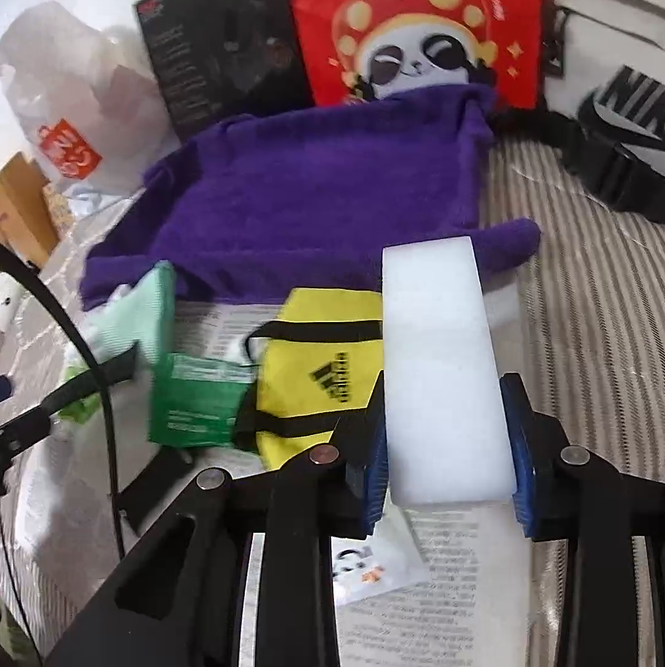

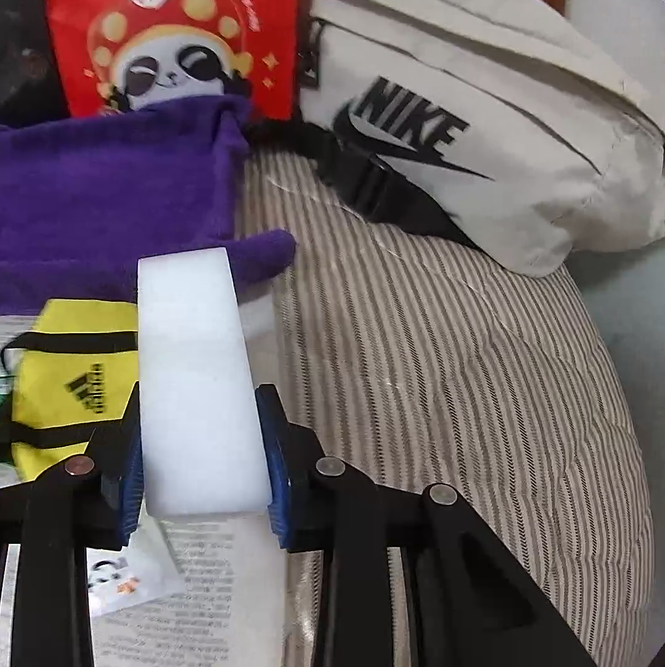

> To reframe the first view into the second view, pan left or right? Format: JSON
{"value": "right"}
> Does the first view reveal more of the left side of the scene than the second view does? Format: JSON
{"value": "yes"}
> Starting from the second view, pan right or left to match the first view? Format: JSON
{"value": "left"}
